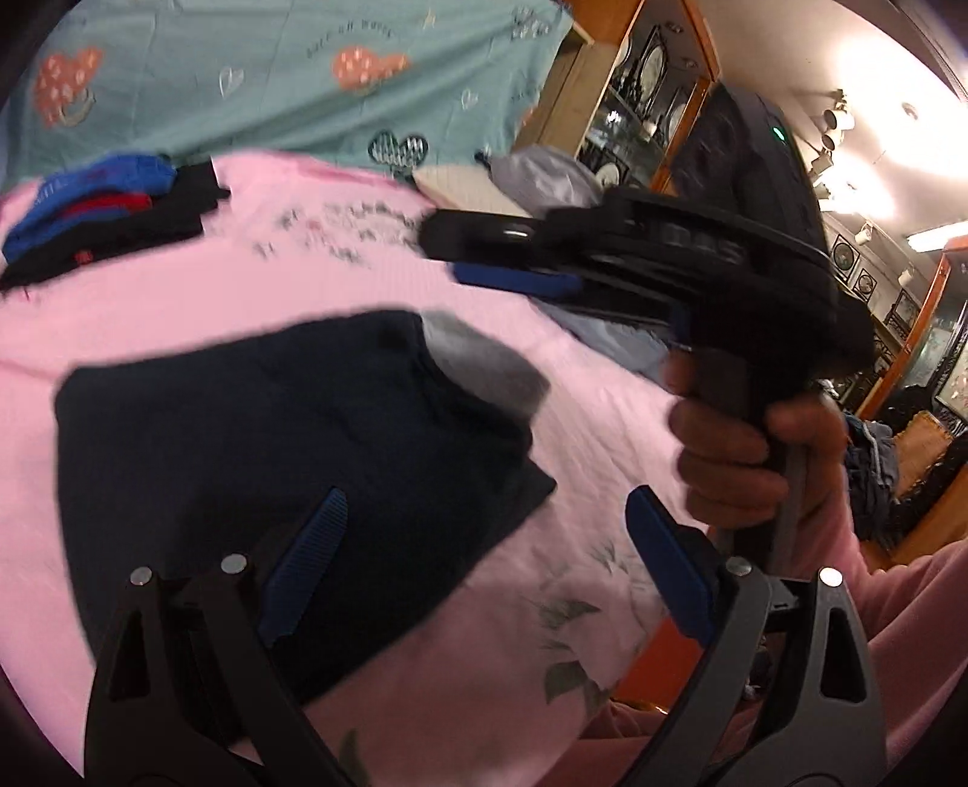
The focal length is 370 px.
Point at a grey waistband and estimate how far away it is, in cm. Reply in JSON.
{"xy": [484, 362], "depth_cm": 19.2}
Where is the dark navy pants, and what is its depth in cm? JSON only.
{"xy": [265, 459], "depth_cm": 12.4}
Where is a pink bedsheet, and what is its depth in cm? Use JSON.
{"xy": [181, 315], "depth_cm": 22.4}
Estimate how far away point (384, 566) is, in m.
0.123
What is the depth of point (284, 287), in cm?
31.1
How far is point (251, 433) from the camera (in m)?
0.128
